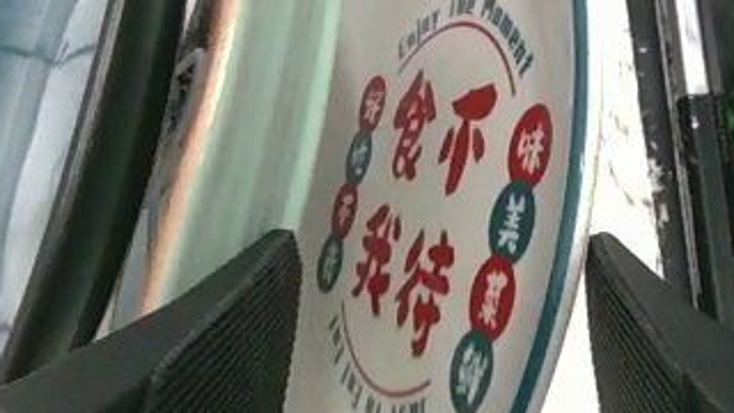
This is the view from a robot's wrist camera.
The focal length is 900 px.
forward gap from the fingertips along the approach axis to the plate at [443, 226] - 0.012 m
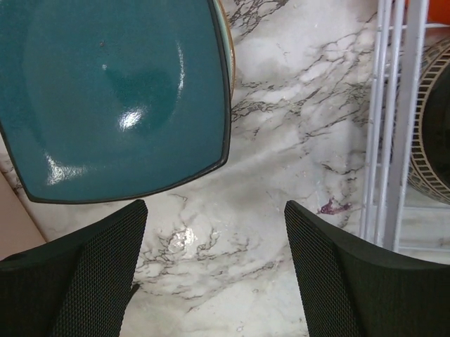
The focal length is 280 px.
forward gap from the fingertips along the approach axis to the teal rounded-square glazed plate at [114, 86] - 0.093 m
